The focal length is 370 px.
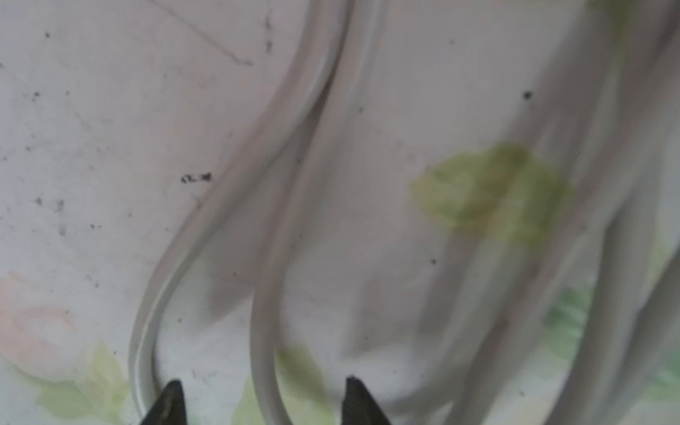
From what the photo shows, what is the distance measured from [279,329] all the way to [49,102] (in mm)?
84

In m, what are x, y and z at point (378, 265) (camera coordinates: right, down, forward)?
(0.009, 0.012, 0.101)

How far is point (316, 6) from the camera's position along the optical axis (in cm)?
7.6

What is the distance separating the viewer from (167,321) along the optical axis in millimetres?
104

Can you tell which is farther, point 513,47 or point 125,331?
point 125,331

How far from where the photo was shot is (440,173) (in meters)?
0.09

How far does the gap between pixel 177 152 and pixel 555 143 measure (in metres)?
0.09

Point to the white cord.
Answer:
(272, 295)

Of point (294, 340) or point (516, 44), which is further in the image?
point (294, 340)

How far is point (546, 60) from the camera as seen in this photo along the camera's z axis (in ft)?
0.28

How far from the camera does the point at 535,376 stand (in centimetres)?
11.4

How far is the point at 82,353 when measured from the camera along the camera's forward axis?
0.11 metres

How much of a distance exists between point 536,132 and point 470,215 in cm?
2.1

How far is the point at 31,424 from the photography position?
0.12 m

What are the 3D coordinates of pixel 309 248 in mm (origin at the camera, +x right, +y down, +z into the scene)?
(-9, 9, 98)

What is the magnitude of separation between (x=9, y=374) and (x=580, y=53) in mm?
182

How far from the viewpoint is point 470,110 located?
0.09 m
